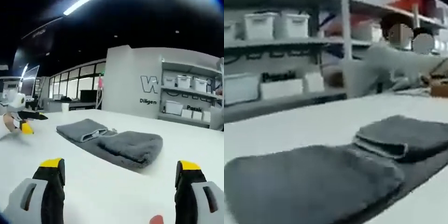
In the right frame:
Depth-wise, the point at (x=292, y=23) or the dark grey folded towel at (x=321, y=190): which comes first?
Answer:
dark grey folded towel at (x=321, y=190)
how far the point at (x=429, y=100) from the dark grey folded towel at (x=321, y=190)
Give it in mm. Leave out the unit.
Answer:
862
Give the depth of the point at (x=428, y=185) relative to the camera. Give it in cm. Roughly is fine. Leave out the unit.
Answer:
25
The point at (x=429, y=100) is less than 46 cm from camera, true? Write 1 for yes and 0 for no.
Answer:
0
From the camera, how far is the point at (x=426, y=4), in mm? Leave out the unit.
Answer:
4543
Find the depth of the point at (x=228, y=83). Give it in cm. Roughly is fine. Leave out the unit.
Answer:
198
